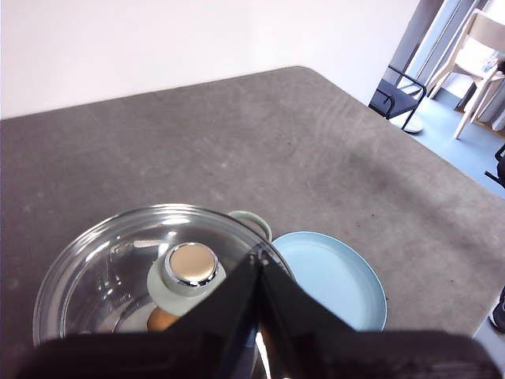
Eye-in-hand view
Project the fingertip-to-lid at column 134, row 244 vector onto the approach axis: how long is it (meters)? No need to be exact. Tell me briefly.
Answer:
Estimated 0.24 m.
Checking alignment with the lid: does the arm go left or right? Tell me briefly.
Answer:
Going by the photo, left.
